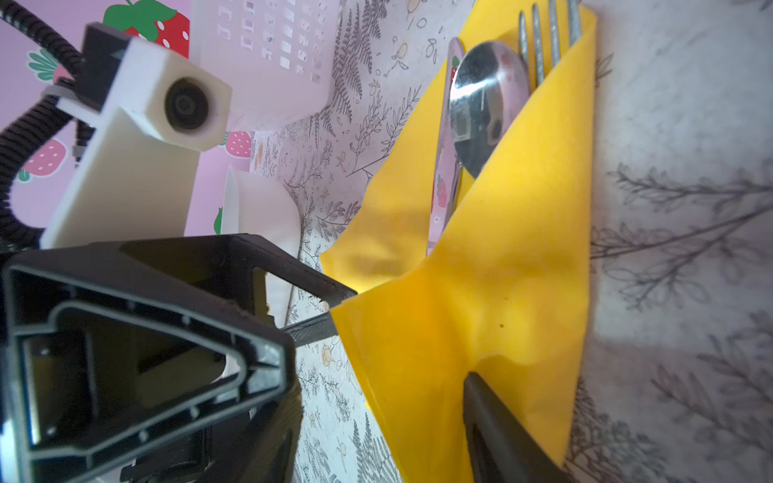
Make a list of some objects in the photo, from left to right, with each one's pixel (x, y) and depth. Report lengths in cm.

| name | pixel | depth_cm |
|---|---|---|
| white plastic basket | [275, 56] | 20.0 |
| knife with pink handle | [448, 170] | 13.0 |
| metal spoon | [490, 86] | 9.7 |
| metal fork | [575, 27] | 8.7 |

